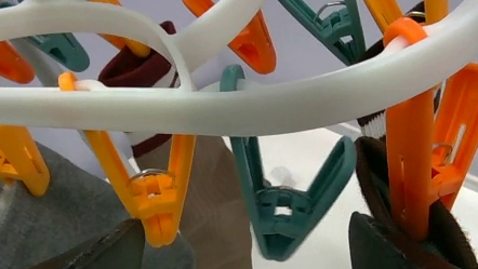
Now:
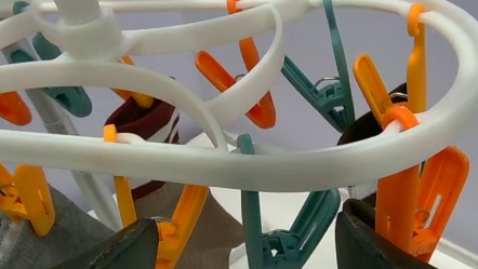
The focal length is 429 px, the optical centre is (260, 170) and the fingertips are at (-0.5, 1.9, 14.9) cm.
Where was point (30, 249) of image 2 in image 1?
[28, 209]
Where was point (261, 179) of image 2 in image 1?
[230, 120]
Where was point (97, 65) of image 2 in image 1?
[63, 6]
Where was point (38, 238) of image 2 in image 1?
[35, 198]
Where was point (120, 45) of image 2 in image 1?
out of view
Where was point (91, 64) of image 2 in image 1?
[56, 6]
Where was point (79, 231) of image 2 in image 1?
[78, 189]
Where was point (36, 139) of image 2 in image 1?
out of view
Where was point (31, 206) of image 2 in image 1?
[21, 166]
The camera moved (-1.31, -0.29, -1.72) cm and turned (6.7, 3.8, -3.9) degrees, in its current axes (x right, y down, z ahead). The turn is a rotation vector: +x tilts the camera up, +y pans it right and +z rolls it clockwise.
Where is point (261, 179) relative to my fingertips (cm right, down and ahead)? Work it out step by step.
Match in image 1: (230, 120)
Lens distortion: small
Corrected for the turn = (230, 120) rotated by (-6.7, -3.8, 3.9) degrees = (203, 167)
Disparity in x = 203 - 261 = -58 px
Pixels from centre = 203 - 260 = -57 px
Depth = (focal length · move right - pixels from centre · move ahead) / disparity = (429 · (-1.31) - (-57) · (-1.72)) / (-58) = (-561.99 - 98.04) / (-58) = -660.03 / (-58) = 11.4 cm
Right of the camera = (x - centre x) · depth / focal length = (261 - 260) · 11.4 / 429 = 0.0 cm
Down from the camera = (y - centre y) · depth / focal length = (179 - 170) · 11.4 / 429 = 0.2 cm
Offset = (right, down, depth) - fingertips = (0.0, 0.2, 11.4) - (-0.5, 1.9, 14.9) = (0.5, -1.7, -3.5) cm
If I closed now, would that point be between the fingertips? no
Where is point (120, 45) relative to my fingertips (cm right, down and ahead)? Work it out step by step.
Match in image 1: out of view, so can't triangulate
Depth by eye ≈ 17.4 cm
Right of the camera = (x - centre x) · depth / focal length = (120 - 260) · 17.4 / 429 = -5.7 cm
Down from the camera = (y - centre y) · depth / focal length = (45 - 170) · 17.4 / 429 = -5.1 cm
Offset = (right, down, depth) - fingertips = (-5.7, -5.1, 17.4) - (-0.5, 1.9, 14.9) = (-5.2, -7.0, 2.5) cm
If I closed now, would that point be between the fingertips? no
